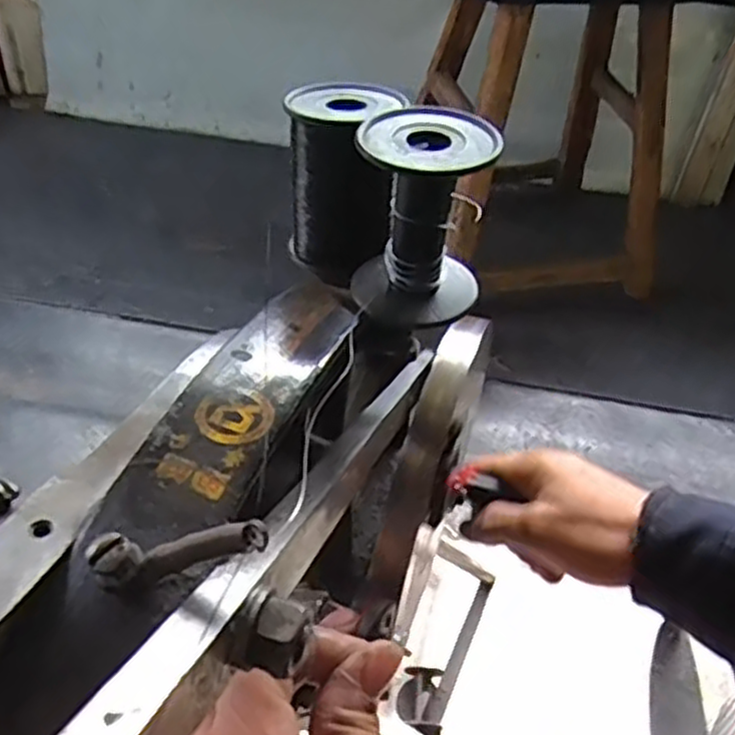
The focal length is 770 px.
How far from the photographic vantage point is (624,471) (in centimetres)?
99.3

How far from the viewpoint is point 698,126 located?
4.161ft

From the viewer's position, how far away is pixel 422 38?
48.38 inches

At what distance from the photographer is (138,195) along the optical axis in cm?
124.6

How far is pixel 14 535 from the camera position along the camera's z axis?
0.161 meters

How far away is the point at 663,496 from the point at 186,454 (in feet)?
0.960

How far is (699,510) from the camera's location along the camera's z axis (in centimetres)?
37.8

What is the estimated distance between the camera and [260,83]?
4.465ft

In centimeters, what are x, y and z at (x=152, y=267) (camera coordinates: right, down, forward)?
(-32.7, -15.2, 117.0)

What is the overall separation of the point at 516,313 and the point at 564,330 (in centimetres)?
7.4

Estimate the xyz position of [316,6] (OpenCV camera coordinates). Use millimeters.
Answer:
(-82, -586, 1249)

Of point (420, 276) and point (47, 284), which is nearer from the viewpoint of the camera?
point (420, 276)

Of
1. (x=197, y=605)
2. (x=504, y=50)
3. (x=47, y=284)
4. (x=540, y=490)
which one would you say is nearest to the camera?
(x=197, y=605)

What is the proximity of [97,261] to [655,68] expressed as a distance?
2.666 feet

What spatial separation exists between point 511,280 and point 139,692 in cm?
111.8

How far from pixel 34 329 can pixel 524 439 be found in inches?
26.60

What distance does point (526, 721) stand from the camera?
28.59 inches

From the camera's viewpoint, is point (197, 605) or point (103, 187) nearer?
point (197, 605)

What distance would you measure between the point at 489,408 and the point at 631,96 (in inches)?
18.80

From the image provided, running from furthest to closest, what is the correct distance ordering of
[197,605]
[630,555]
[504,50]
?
[504,50]
[630,555]
[197,605]

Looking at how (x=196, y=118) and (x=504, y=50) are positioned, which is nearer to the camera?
(x=504, y=50)

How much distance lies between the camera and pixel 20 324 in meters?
1.050

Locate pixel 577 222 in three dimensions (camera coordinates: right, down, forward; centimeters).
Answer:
(37.5, -25.8, 137.4)
